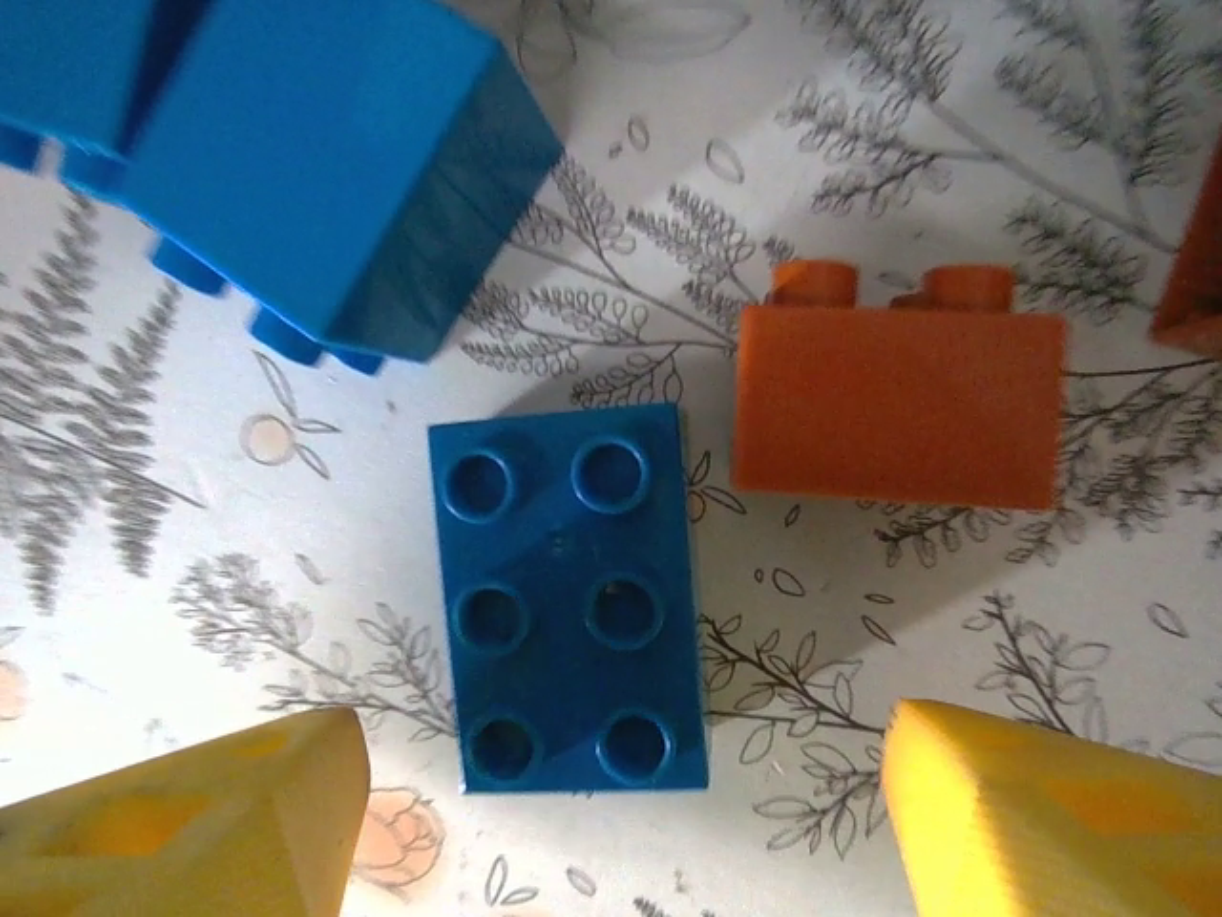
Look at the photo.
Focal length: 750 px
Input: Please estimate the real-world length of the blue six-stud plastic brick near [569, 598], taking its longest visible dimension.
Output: It's 1.8 inches long.
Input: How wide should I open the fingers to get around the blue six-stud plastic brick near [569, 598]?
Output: Roughly 1.2 inches.
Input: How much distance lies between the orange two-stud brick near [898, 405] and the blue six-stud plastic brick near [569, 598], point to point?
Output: Close to 1.7 inches.
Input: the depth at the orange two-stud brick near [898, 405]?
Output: Roughly 2.9 inches.
